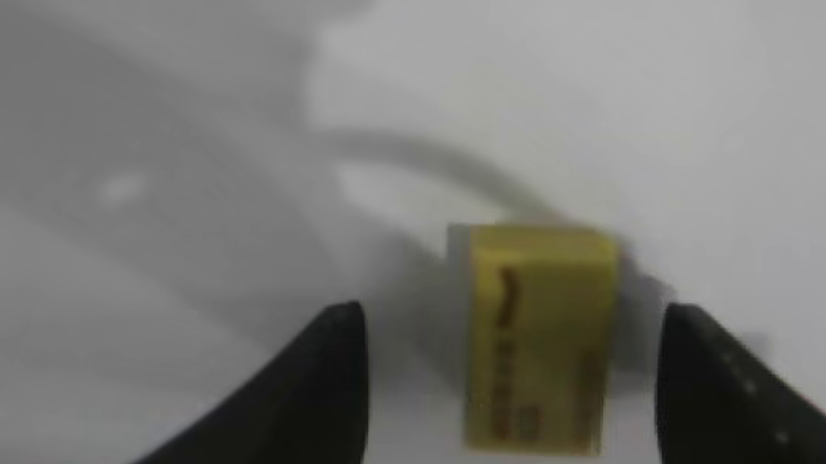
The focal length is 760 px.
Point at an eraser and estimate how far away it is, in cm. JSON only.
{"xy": [537, 333], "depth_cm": 11.1}
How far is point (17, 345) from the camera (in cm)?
12.2
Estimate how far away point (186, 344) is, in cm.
12.2
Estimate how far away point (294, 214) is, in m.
0.117
